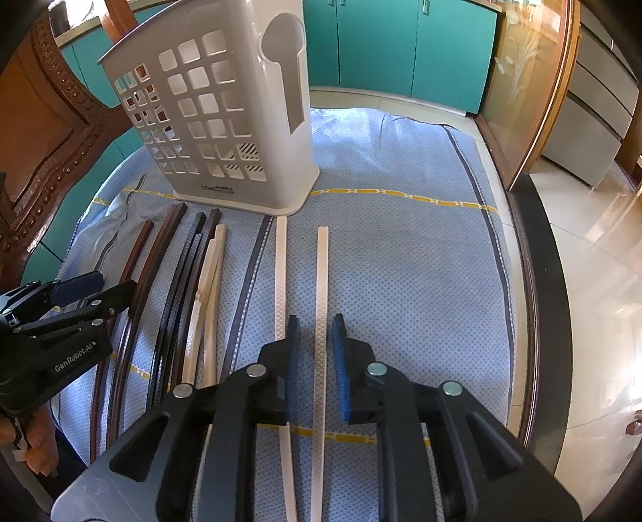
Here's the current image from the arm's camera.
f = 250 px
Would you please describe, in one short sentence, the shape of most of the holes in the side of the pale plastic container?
Most of the holes are roughly square.
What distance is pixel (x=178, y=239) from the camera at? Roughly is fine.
17 cm.
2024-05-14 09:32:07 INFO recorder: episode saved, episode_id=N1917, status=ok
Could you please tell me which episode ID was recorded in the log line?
N1917
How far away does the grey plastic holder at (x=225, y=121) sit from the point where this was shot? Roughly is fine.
11 cm.
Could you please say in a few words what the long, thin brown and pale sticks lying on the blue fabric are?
Chopsticks
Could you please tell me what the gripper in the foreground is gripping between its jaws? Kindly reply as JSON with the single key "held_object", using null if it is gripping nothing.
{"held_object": null}
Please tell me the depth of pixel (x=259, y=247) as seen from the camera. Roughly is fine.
16 cm.
